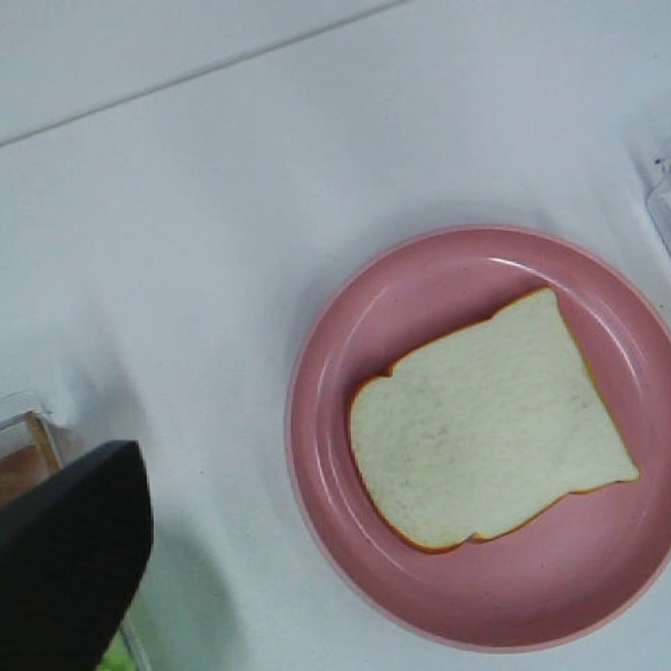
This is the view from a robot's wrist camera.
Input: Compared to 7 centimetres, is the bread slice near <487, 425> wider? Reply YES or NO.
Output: YES
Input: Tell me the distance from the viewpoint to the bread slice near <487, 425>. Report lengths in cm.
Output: Roughly 35 centimetres
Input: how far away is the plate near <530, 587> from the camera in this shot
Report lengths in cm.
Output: Roughly 35 centimetres
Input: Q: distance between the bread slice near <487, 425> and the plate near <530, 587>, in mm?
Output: Roughly 87 millimetres
